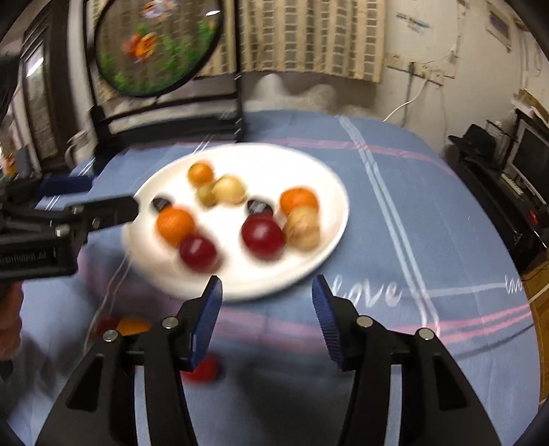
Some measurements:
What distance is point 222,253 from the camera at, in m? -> About 0.209m.
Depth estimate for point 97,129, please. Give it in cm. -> About 33.9cm from the camera.
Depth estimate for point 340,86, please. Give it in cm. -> Depth: 82.9cm.
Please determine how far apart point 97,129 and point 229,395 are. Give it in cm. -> Just about 54.9cm.
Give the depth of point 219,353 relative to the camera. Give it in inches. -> About 5.5in.
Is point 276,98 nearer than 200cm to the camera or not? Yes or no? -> Yes
